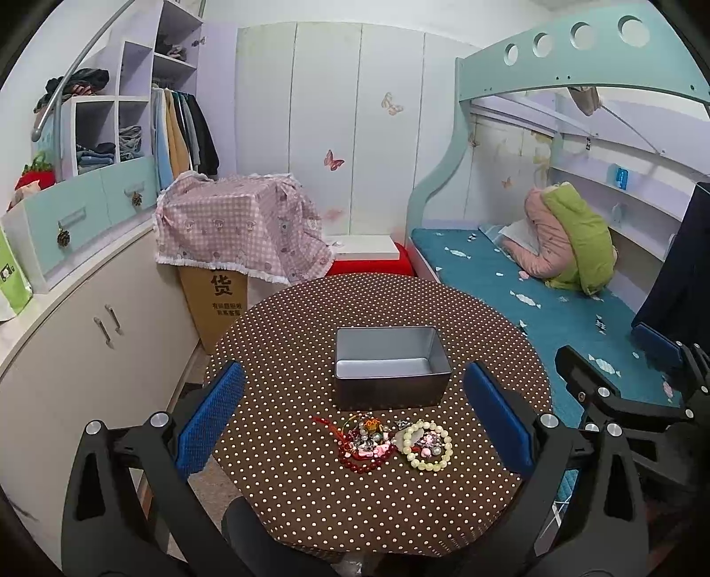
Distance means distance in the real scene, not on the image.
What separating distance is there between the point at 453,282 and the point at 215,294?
1.110m

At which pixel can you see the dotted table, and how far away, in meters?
(310, 496), 0.226 meters

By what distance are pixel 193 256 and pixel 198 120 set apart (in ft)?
2.635

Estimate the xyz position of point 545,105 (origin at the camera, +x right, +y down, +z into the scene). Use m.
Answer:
(1.421, -1.349, 1.317)

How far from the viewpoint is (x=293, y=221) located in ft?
4.540

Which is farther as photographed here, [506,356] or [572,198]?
[572,198]

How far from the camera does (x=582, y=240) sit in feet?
3.355

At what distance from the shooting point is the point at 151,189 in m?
0.916

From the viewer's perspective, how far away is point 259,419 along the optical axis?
1.021 feet

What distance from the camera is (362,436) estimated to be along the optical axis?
289 mm

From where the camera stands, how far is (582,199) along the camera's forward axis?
1092 mm

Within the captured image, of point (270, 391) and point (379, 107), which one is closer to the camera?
point (270, 391)

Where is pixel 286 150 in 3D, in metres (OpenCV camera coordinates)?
(-0.423, -0.834, 1.492)

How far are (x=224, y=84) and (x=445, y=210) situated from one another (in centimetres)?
166.9

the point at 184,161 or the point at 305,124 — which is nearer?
the point at 184,161

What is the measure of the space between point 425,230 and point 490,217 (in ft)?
1.738

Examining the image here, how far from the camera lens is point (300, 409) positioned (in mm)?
333

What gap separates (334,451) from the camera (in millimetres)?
280
